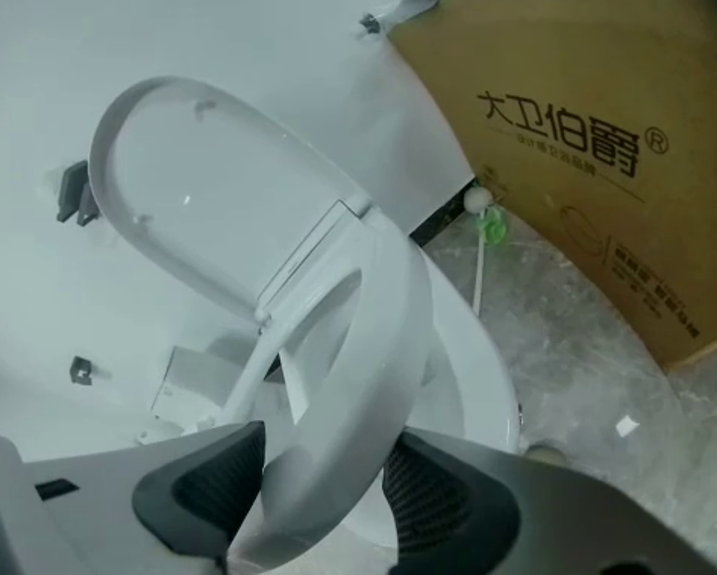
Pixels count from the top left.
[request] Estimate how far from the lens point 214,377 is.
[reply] The depth is 28.1 inches.
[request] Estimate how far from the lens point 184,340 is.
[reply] The depth is 34.1 inches.
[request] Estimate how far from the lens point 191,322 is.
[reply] The depth is 32.2 inches.
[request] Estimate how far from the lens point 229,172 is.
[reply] The depth is 14.7 inches.
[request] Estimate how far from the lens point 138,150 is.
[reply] The depth is 11.4 inches.
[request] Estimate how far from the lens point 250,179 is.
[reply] The depth is 15.4 inches.
